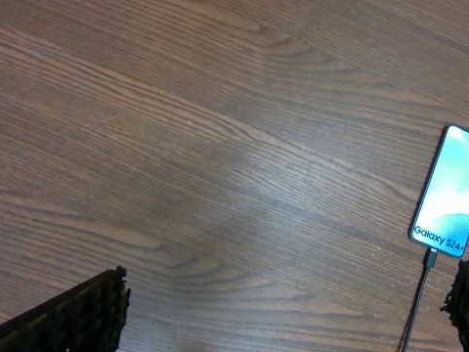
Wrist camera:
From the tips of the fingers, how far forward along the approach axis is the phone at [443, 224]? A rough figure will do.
10 in forward.
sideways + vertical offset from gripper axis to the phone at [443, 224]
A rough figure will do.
You'd move 8 in right and 6 in down.
